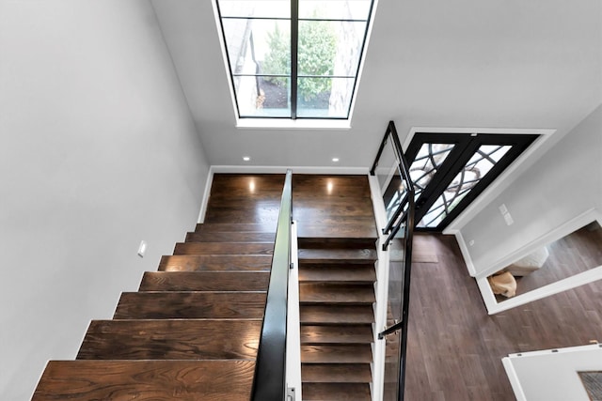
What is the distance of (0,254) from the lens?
1.10m

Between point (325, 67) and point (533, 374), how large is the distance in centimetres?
414

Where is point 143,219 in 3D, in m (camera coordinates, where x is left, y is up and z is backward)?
(1.19, -0.14, -2.20)

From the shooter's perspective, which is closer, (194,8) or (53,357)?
(53,357)

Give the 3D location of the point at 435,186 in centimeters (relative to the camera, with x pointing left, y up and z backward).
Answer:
(-192, 20, -416)

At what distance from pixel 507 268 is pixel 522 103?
7.21 ft

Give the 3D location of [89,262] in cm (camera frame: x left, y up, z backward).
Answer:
(117, -35, -162)

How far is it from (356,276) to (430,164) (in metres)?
1.81

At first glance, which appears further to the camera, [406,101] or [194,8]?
[406,101]

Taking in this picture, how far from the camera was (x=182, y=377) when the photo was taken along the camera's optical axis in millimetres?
1244

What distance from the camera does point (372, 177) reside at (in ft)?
13.4

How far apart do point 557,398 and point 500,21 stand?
12.0 ft

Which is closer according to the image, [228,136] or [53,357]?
[53,357]

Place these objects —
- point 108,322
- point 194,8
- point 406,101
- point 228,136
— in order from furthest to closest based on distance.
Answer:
point 228,136 > point 406,101 > point 194,8 > point 108,322

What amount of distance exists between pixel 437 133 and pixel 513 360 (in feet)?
9.57

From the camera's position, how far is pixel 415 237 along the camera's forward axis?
16.6ft

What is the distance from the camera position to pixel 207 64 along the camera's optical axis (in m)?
2.76

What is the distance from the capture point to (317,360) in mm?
3135

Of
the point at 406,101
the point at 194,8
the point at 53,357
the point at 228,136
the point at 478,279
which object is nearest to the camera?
the point at 53,357

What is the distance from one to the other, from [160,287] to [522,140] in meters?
4.19

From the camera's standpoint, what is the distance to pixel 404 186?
8.81 ft

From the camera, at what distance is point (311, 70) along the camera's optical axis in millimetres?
3064

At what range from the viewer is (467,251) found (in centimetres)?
468
